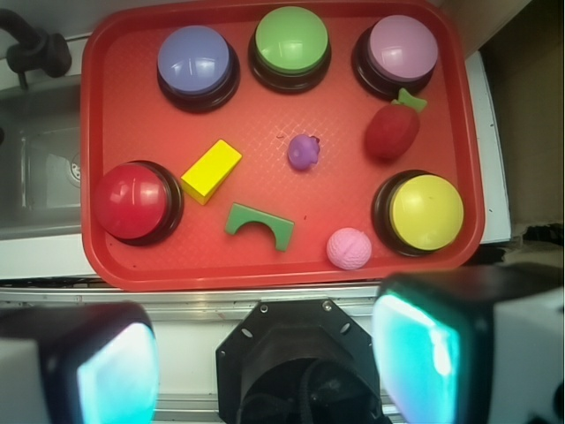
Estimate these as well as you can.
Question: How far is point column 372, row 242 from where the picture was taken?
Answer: It's roughly 29.7 centimeters from the lens.

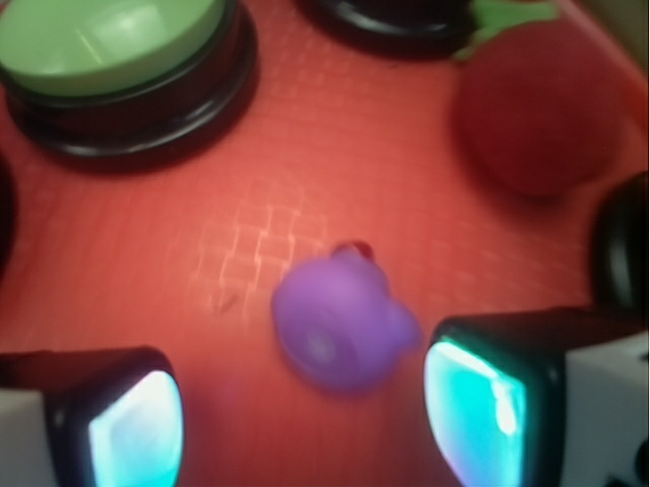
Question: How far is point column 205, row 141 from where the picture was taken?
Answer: It's roughly 10.8 centimeters from the lens.

